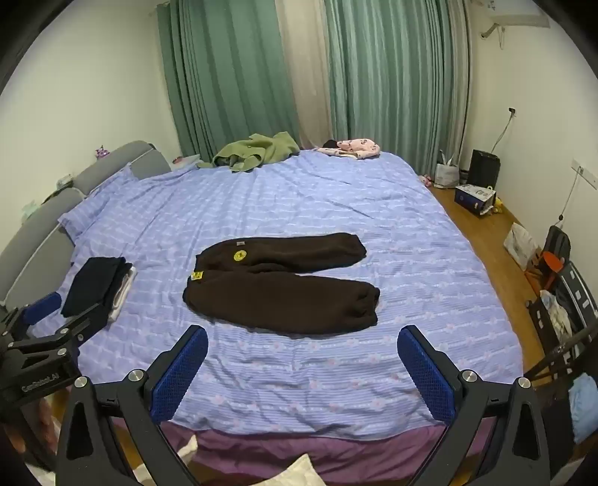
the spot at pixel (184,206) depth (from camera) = 1060 mm.
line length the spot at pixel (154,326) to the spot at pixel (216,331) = 221 mm.
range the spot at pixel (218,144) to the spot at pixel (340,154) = 1511 mm.
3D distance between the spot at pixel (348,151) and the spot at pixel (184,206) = 1086 mm.
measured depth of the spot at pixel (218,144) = 2202 mm.
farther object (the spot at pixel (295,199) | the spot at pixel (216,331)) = The spot at pixel (295,199).
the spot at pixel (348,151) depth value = 1425 mm.
